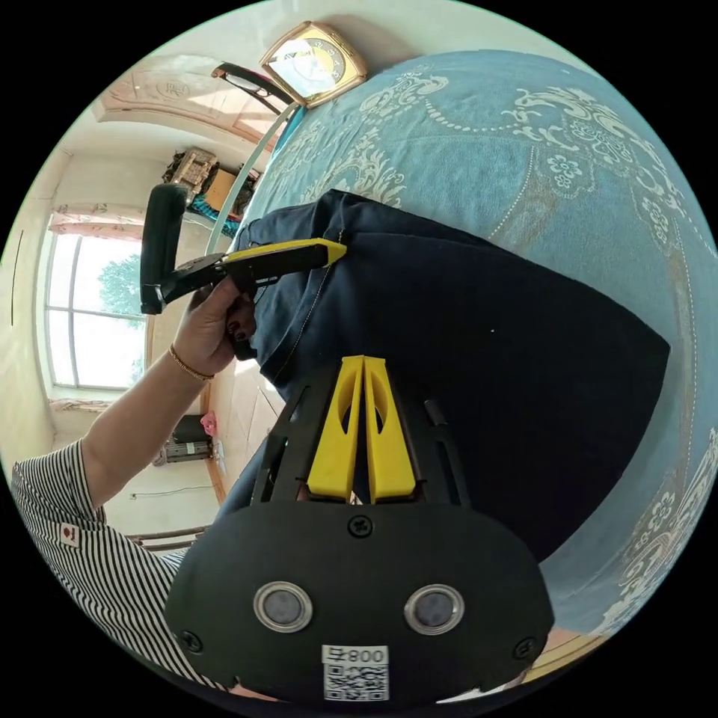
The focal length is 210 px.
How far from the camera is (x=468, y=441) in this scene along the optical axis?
161 mm

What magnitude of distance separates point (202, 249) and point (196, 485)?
13.109ft

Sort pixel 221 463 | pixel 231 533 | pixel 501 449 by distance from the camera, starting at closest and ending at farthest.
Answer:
pixel 231 533
pixel 501 449
pixel 221 463

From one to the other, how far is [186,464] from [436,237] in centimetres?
492.8

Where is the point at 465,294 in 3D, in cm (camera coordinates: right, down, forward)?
(9.0, -6.1, 16.5)

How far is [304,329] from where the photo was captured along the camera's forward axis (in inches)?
12.07

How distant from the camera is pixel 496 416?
149 mm

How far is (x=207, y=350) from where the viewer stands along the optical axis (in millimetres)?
186

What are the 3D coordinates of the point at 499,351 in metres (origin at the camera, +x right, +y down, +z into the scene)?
(0.111, -0.011, 0.150)

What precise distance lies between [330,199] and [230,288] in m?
0.253

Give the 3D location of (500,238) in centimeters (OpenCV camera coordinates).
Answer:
(13.8, -12.6, 16.2)

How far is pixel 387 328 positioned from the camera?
0.718ft

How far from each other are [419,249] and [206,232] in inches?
135.33

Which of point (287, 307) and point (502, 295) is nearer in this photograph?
point (502, 295)

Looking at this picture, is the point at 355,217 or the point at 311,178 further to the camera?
the point at 311,178

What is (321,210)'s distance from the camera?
305mm

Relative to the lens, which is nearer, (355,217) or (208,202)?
(355,217)

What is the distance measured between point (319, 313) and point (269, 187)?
28.32 inches

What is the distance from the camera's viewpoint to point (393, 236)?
0.686 feet

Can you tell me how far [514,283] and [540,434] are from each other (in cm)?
12.4

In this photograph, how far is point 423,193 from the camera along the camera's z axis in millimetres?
216

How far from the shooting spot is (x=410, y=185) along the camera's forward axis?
0.227 metres

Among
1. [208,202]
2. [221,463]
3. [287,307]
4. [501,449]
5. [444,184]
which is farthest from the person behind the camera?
[221,463]
